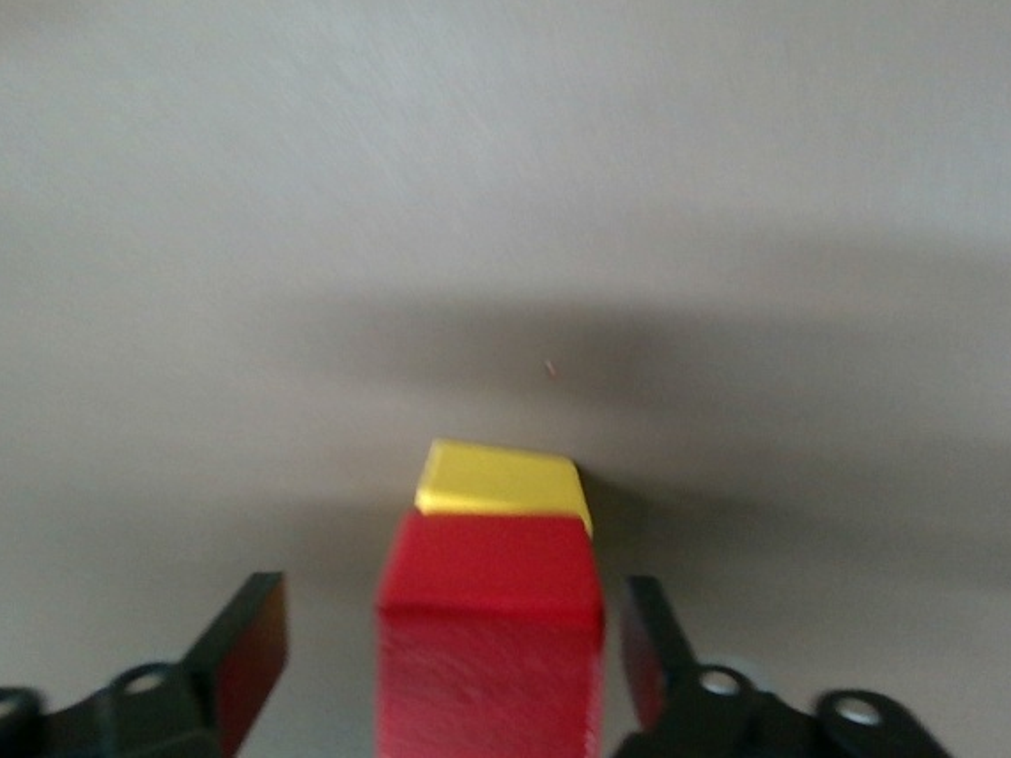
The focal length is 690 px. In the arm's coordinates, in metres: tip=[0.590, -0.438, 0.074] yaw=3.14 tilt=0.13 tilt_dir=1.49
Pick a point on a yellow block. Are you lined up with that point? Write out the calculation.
Yellow block: pixel (466, 479)
Where the gripper would land: (454, 600)
Offset right in the picture ≈ 0.000 m
Offset up in the picture ≈ 0.005 m
Picture right, in the arm's axes = (cos(yaw), sin(yaw)) = (cos(3.14), sin(3.14)) = (-1.000, 0.002)
Picture up, in the arm's axes = (-sin(yaw), cos(yaw)) = (-0.002, -1.000)
Move = offset right · picture right + offset up · picture up = 0.000 · (-1.000, 0.002) + 0.005 · (-0.002, -1.000) = (0.000, -0.005) m
New position = tip + move = (0.590, -0.438) + (0.000, -0.005) = (0.590, -0.443) m
Length of the move = √(0.000² + (-0.005)²) = 0.005 m
Lined up (within 0.02 m)? 0.005 < 0.02, so yes
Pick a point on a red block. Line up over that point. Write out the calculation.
Red block: pixel (489, 599)
Where the gripper would land: (454, 600)
Offset right in the picture ≈ 0.009 m
Offset up in the picture ≈ 0.003 m
Picture right, in the arm's axes = (cos(yaw), sin(yaw)) = (cos(3.14), sin(3.14)) = (-1.000, 0.002)
Picture up, in the arm's axes = (-sin(yaw), cos(yaw)) = (-0.002, -1.000)
Move = offset right · picture right + offset up · picture up = 0.009 · (-1.000, 0.002) + 0.003 · (-0.002, -1.000) = (-0.009, -0.003) m
New position = tip + move = (0.590, -0.438) + (-0.009, -0.003) = (0.581, -0.441) m
Length of the move = √((-0.009)² + (-0.003)²) = 0.009 m
Already lined up (within 0.02 m)? 0.009 < 0.02, so yes
